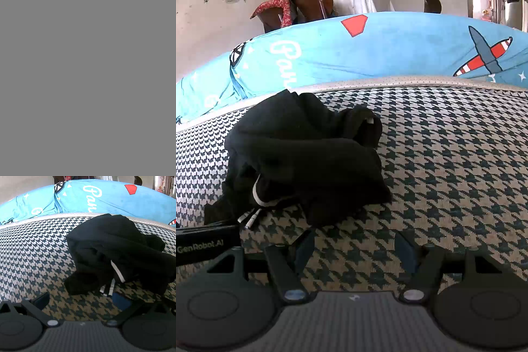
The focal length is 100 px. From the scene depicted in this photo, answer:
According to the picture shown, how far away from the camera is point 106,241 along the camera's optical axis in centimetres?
17.1

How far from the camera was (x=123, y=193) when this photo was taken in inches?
13.31

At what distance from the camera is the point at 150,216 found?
0.365 m

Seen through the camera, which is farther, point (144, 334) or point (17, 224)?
point (17, 224)

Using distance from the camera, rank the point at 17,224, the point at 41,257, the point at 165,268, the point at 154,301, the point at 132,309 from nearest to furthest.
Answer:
the point at 132,309
the point at 165,268
the point at 154,301
the point at 41,257
the point at 17,224

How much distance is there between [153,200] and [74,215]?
0.371 meters

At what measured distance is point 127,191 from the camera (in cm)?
33.1

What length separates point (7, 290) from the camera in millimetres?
187

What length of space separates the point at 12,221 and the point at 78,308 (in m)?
0.612

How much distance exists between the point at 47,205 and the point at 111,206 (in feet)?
0.959

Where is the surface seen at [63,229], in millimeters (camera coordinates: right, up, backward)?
(-82, 119, -330)

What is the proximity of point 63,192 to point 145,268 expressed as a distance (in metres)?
0.436

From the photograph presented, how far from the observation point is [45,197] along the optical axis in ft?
1.222

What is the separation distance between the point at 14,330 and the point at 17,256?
288 mm

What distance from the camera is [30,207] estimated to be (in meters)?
0.399

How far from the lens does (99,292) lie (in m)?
0.185

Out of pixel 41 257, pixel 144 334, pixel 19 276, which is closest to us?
pixel 144 334

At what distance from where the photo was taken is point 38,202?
0.386 metres

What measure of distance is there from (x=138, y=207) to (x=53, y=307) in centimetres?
47.6

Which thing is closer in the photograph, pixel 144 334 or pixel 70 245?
pixel 144 334

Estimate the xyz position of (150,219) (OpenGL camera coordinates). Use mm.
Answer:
(290, 207, -373)

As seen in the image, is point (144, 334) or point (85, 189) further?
point (85, 189)

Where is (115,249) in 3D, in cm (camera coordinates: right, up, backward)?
(4.6, 2.5, -16.8)
